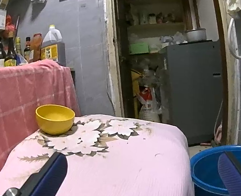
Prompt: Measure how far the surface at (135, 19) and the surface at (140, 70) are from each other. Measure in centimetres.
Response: roughly 74.9 centimetres

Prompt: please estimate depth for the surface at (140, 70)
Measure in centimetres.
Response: Maybe 199.4 centimetres.

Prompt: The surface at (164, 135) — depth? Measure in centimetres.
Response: Its depth is about 50.0 centimetres.

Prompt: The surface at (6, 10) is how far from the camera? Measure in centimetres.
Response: Close to 94.9 centimetres.

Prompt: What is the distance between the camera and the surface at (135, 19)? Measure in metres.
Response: 2.159 metres, roughly.

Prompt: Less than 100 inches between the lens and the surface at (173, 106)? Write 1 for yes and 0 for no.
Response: 1

